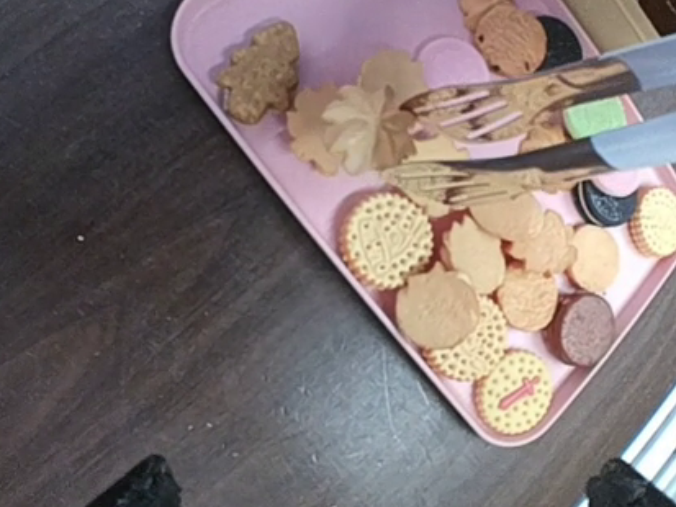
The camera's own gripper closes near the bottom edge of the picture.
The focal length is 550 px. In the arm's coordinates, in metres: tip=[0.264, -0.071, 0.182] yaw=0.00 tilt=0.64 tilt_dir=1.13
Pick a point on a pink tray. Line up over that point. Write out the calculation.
Pink tray: pixel (349, 13)
Where the gripper would land: (277, 365)
Gap right in the picture ≈ 0.033 m
Gap up in the picture ≈ 0.187 m
Picture right, in the arm's axes = (cos(yaw), sin(yaw)) = (cos(0.00), sin(0.00)) = (1.000, 0.000)
Picture up, in the arm's axes = (-sin(yaw), cos(yaw)) = (0.000, 1.000)
Move = gap right × picture right + gap up × picture up = 0.033 × (1.000, 0.000) + 0.187 × (0.000, 1.000) = (0.033, 0.187) m
Target = tip + move = (0.264, -0.071) + (0.033, 0.187) = (0.297, 0.116) m
Distance to move = √(0.033² + 0.187²) = 0.190 m
Lined up to begin with (within 0.02 m)? 0.190 ≥ 0.02, so no
